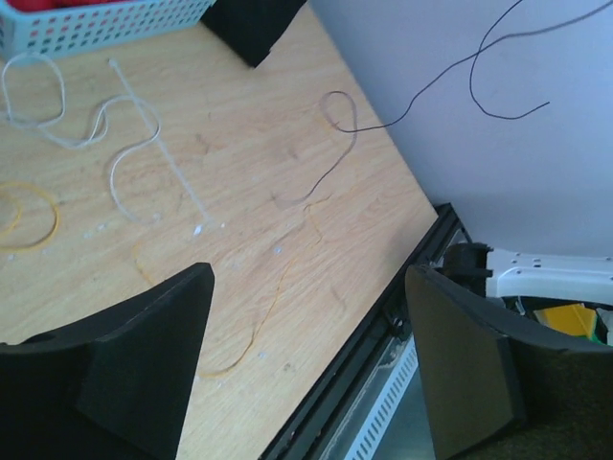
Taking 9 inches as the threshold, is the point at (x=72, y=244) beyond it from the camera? Yes.
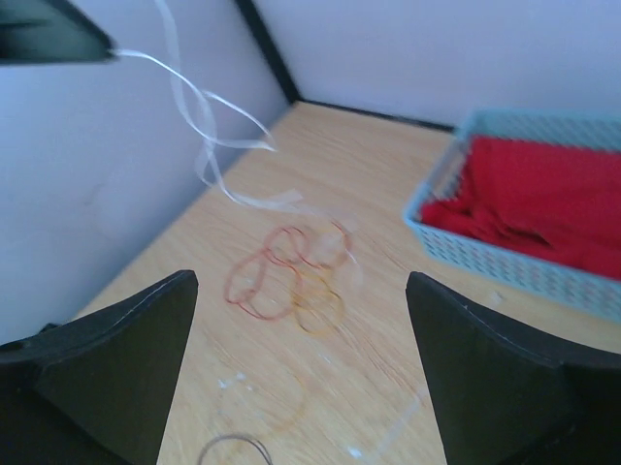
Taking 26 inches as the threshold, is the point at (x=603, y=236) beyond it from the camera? No.
